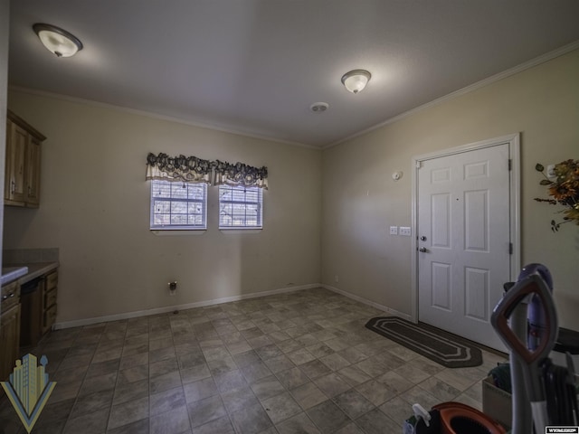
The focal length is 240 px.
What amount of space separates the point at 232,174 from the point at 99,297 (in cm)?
245

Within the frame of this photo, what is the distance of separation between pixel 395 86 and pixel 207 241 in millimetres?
3311

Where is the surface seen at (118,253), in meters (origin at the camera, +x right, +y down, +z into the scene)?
(-2.32, 0.49, 3.25)

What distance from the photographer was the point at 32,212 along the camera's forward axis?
9.34 feet

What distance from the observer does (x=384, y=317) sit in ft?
11.1

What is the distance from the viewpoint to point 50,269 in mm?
2705

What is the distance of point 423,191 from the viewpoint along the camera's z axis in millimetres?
3143

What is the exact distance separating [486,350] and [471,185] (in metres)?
1.76

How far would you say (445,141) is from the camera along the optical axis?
115 inches

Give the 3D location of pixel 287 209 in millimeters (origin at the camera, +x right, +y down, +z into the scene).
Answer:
(-43, -147, 4598)

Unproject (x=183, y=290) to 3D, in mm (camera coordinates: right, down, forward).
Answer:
(-1607, 1115, 3635)

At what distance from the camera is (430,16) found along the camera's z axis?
179 centimetres

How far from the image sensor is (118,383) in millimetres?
1987

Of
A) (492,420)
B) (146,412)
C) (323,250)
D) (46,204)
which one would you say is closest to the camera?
(492,420)

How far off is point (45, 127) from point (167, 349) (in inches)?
118

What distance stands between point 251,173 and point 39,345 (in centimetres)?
330

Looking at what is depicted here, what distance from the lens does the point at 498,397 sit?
4.36 ft

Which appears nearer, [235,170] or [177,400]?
[177,400]

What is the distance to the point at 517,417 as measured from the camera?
79cm

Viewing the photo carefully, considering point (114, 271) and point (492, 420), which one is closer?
point (492, 420)

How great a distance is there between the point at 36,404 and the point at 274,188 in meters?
3.65

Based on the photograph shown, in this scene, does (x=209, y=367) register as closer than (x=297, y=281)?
Yes

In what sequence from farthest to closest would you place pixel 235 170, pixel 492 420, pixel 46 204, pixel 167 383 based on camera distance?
pixel 235 170 → pixel 46 204 → pixel 167 383 → pixel 492 420
